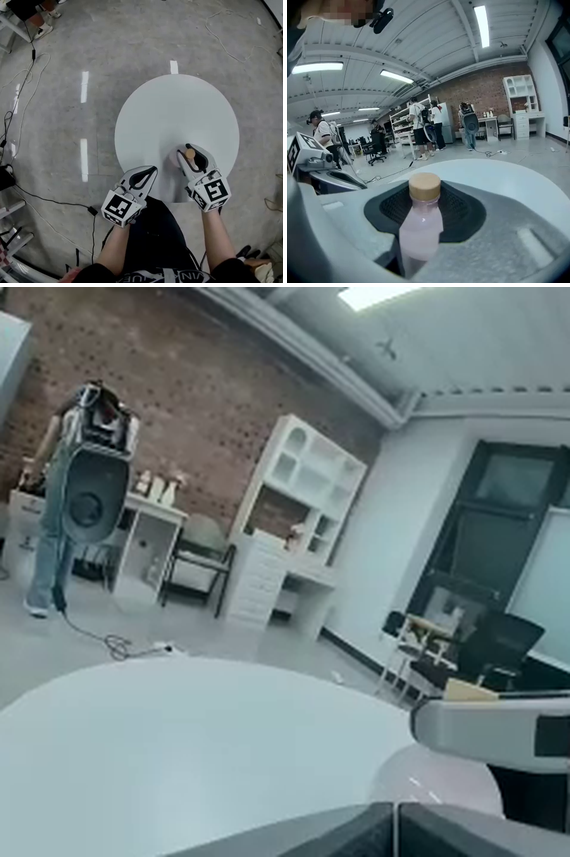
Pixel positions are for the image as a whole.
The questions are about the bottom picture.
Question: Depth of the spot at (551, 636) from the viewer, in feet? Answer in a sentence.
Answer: The camera is separated from the spot at (551, 636) by 7.3 feet.

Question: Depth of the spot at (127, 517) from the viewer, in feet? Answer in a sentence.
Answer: The camera is separated from the spot at (127, 517) by 10.1 feet.

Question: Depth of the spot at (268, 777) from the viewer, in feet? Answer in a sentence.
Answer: The camera is separated from the spot at (268, 777) by 0.9 feet.

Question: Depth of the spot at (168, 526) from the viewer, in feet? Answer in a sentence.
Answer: The camera is separated from the spot at (168, 526) by 10.3 feet.

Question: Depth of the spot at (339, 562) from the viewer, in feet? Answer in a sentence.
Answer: The camera is separated from the spot at (339, 562) by 13.0 feet.

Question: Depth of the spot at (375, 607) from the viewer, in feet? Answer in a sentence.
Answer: The camera is separated from the spot at (375, 607) by 11.1 feet.

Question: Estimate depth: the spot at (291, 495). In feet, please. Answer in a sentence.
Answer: The distance between the lens and the spot at (291, 495) is 11.6 feet.

